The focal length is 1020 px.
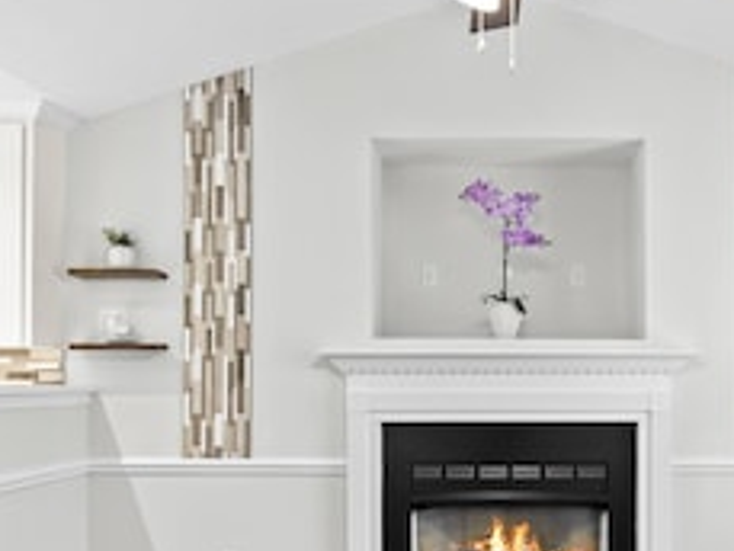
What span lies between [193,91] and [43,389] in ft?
5.00

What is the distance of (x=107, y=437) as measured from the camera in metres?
4.82

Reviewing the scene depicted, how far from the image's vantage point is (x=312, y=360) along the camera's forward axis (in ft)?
15.5

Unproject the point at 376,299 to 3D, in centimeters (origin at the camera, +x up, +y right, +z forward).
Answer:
(-12, 6, 485)

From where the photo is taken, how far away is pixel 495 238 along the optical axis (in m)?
5.06

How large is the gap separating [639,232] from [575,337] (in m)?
0.62

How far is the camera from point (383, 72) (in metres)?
4.85

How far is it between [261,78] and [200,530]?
2.08m

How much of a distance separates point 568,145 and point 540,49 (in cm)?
45

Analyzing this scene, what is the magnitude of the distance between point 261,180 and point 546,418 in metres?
1.69

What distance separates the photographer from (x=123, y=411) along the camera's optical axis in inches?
190

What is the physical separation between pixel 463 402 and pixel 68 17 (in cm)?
217

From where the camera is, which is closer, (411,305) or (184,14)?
(184,14)

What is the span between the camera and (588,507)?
454cm

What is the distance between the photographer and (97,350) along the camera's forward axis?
4805mm

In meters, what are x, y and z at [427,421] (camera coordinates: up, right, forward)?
(-0.66, 0.29, 4.58)

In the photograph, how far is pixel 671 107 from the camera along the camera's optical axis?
4639 mm

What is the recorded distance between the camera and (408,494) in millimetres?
4577

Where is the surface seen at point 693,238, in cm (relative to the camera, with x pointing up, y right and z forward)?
(17, 150, 456)
